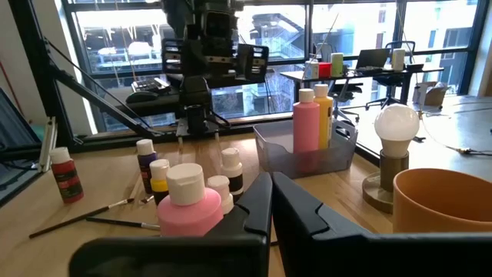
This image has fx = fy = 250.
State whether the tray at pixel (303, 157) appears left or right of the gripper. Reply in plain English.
Relative to my fingers, the tray at pixel (303, 157) is on my right.

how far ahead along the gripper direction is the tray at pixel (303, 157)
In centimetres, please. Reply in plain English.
For the fingertips to be even with the tray at pixel (303, 157), the arm must advance 34 cm.

